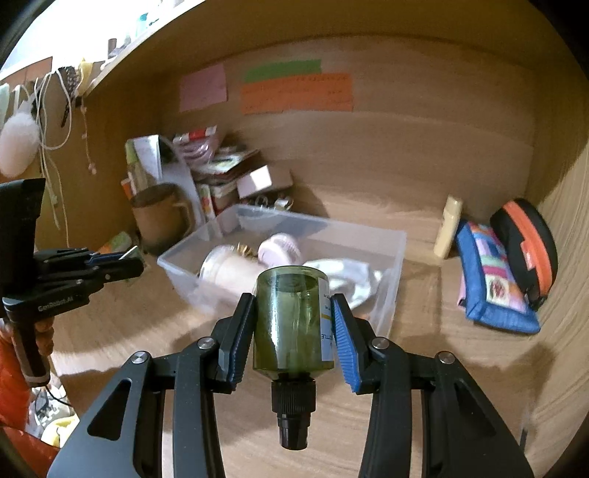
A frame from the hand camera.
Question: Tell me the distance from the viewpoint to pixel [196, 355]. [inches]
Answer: ~2.7 inches

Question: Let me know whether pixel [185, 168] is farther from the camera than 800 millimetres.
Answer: nope

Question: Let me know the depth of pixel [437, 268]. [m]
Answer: ~0.296 metres

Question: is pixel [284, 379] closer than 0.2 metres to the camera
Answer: yep

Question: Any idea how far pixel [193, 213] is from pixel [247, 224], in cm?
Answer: ~10.2 centimetres

